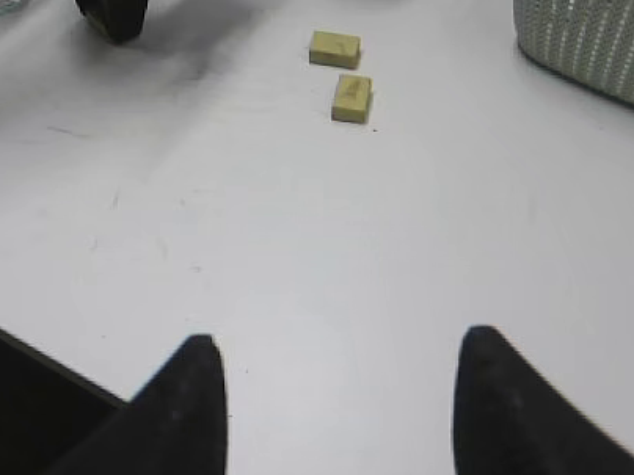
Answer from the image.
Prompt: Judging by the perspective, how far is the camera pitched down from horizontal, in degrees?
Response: 52°

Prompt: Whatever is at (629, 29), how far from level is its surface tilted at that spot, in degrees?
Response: 86°

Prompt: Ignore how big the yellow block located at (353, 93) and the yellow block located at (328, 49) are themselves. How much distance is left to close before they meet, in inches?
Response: 0.9 in

